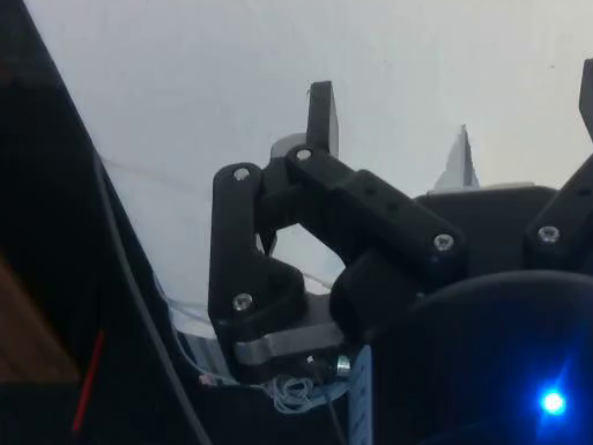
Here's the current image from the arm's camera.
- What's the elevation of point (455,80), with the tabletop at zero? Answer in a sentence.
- Its height is 0mm.
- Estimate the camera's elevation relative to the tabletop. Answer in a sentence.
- The camera is at 528mm.
